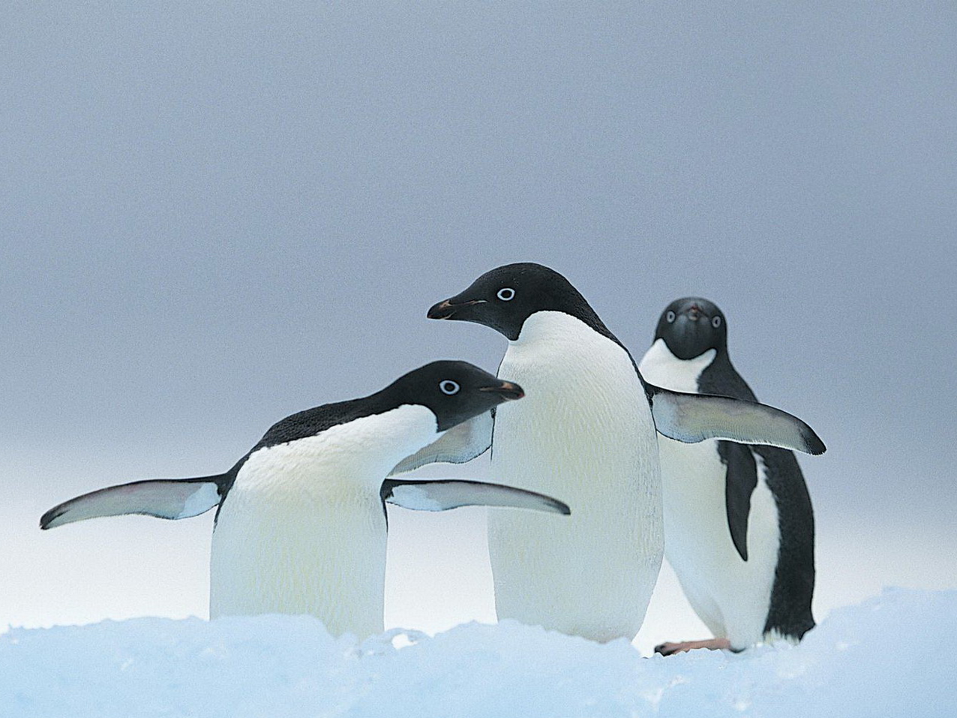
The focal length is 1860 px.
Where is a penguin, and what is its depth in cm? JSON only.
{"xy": [325, 499], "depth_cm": 265.9}
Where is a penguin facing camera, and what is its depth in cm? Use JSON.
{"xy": [584, 452], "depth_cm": 292.3}
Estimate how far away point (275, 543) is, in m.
2.656
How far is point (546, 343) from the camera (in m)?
2.989
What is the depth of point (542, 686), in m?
2.256
